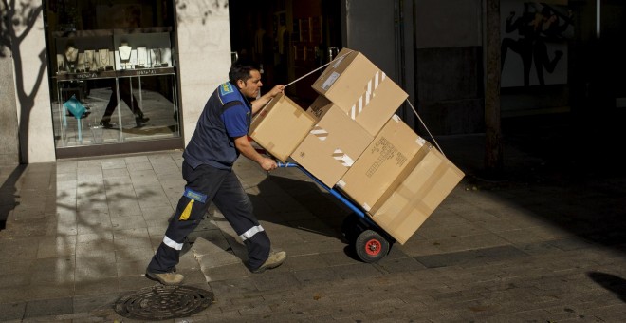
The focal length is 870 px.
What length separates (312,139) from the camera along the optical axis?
750 cm

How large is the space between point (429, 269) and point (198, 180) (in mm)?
2181

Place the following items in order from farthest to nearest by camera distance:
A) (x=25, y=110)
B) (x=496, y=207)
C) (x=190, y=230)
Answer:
(x=25, y=110) > (x=496, y=207) > (x=190, y=230)

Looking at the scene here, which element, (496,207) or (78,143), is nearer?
(496,207)

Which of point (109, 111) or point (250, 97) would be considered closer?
point (250, 97)

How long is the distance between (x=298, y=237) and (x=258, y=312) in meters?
2.19

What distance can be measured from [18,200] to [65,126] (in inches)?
137

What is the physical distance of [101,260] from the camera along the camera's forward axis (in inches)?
323

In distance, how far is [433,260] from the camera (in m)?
7.99

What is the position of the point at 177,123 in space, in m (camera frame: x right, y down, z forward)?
(-2.27, -0.63, 14.65)

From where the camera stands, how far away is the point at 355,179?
25.0ft

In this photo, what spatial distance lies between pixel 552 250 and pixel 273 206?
343cm

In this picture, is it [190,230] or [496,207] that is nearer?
[190,230]

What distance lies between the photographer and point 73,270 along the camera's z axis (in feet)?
26.0

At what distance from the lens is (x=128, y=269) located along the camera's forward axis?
311 inches

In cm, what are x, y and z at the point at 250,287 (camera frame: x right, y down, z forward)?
(-52, 105, 734)

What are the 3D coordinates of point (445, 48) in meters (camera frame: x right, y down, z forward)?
(2.27, -1.93, 15.01)

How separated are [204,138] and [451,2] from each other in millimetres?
8663

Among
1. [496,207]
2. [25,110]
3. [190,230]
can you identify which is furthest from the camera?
[25,110]

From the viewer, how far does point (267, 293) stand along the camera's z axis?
718cm

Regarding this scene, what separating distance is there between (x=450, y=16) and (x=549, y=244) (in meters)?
7.34

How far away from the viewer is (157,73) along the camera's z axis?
14438 mm

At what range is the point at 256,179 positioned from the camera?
12.0 metres
